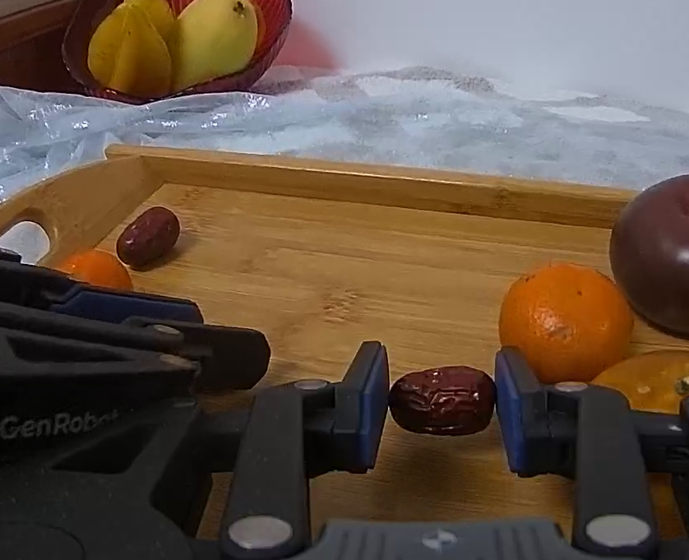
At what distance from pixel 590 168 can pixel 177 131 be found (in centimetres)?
27.0

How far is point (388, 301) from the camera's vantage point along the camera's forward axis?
22.8 cm

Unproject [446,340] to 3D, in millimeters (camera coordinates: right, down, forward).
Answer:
(34, 21, 207)

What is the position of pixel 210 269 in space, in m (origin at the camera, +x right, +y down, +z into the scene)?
(-0.056, -0.004, 0.254)

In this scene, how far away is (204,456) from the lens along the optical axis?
0.091 metres

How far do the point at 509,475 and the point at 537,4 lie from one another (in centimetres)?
48.6

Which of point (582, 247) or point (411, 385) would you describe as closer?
point (411, 385)

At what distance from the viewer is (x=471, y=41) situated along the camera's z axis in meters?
0.554

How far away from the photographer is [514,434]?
4.06 inches

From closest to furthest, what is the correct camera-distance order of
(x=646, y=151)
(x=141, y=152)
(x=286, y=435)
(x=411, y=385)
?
(x=286, y=435), (x=411, y=385), (x=141, y=152), (x=646, y=151)

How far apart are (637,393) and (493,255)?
0.128 meters

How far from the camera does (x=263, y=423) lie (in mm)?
88

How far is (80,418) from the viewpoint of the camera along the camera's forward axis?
0.311 feet

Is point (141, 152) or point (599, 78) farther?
point (599, 78)

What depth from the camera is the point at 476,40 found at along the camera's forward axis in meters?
0.552

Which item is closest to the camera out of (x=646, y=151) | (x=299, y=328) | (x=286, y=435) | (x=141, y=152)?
(x=286, y=435)

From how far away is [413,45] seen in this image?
0.579 meters

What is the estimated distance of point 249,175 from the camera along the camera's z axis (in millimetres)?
302

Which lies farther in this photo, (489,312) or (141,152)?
(141,152)

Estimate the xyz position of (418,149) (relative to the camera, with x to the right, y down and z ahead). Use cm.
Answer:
(4.5, -8.1, 37.2)

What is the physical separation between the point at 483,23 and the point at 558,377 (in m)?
0.469

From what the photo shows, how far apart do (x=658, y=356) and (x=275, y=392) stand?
9.0cm

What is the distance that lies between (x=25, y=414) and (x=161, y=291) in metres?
0.163
